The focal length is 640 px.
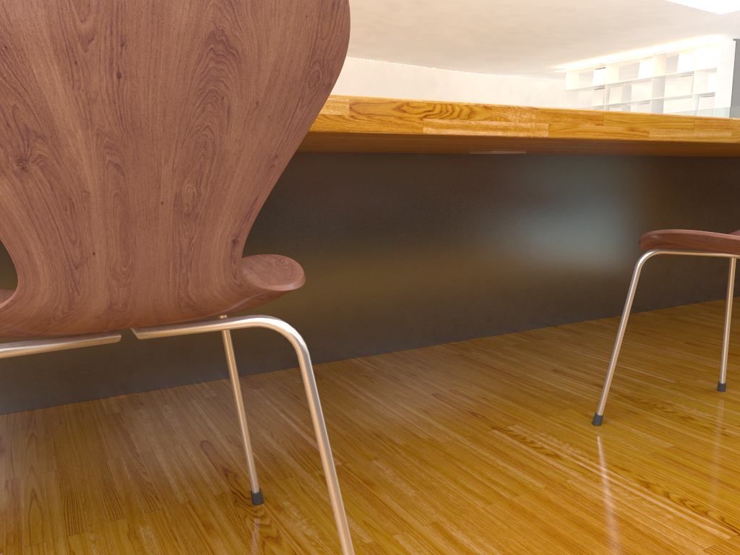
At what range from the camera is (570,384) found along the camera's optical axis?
1534 millimetres

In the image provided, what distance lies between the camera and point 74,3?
1.52 ft

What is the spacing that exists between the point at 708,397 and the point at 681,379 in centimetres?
13

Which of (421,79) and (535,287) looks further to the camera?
(421,79)

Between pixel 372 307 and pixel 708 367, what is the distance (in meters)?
0.89

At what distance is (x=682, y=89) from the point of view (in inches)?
372

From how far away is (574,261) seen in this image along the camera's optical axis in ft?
6.97

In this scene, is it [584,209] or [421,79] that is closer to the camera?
[584,209]

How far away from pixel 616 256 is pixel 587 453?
1218mm

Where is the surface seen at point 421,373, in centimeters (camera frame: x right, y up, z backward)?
(13, -24, -163)

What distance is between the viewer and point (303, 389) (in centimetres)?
152

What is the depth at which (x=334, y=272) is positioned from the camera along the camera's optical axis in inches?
67.0

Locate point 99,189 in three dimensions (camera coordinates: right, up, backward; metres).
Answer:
(-0.21, 0.07, -0.51)

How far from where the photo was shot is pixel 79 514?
96 cm

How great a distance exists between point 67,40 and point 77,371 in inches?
44.1

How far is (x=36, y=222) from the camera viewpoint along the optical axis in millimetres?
498

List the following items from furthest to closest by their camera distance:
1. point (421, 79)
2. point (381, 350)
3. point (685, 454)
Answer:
1. point (421, 79)
2. point (381, 350)
3. point (685, 454)

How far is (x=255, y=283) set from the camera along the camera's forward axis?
0.61m

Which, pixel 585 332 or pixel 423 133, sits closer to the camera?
pixel 423 133

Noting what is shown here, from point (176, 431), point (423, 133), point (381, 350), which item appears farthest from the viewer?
point (381, 350)

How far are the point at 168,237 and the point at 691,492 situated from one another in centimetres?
91

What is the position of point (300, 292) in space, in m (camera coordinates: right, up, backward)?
(-0.18, -0.04, -1.66)

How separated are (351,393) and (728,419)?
2.61 feet
